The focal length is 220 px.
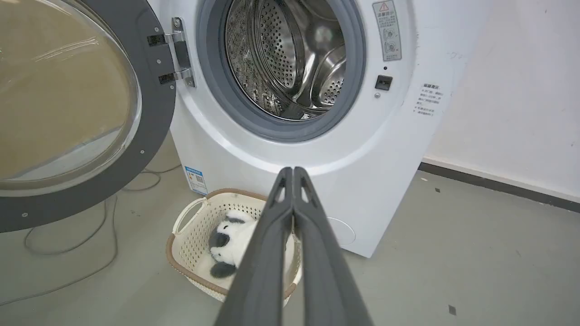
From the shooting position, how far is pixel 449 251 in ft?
2.127

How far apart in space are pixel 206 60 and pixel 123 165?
276 millimetres

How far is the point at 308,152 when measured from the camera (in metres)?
0.490

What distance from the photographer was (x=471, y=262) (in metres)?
0.622

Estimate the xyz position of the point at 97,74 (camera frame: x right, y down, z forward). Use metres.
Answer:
(-0.313, -0.144, 0.351)

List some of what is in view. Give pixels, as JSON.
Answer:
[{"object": "cable", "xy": [70, 249]}]

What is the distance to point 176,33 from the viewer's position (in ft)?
1.439

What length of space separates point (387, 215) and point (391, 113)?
0.231m

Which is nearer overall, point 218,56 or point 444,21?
point 444,21

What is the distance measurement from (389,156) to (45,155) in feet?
1.872

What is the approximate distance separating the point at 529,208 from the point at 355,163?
87.4 cm

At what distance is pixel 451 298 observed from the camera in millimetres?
544

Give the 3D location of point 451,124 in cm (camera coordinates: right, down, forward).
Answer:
(58.4, -13.4, 78.2)

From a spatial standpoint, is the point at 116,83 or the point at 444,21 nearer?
the point at 444,21

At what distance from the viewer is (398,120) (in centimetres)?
36.0

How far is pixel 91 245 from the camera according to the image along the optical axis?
2.037 feet

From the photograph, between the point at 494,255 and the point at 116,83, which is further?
the point at 494,255

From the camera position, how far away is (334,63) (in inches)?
27.97
